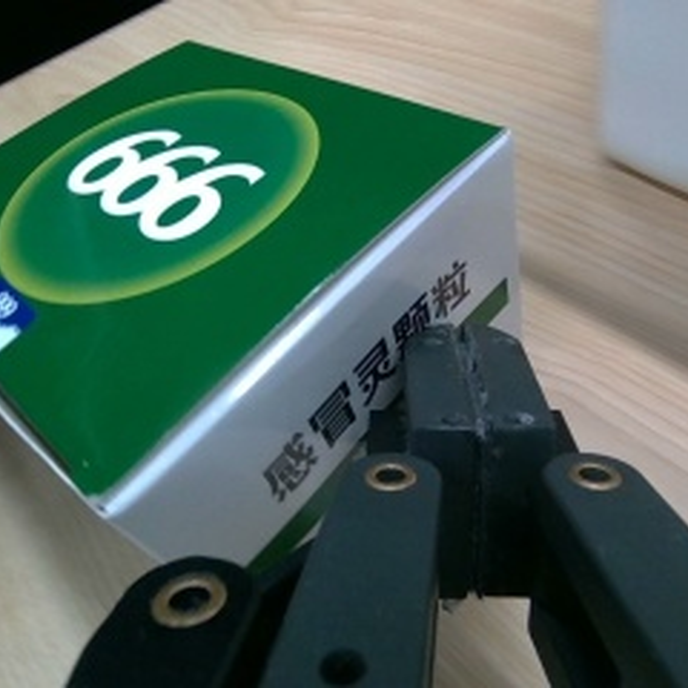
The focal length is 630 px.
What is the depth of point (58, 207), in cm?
11.4
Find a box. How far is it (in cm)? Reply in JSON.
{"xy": [173, 273], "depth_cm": 9.9}
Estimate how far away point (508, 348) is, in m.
0.096
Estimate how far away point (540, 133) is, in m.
0.218
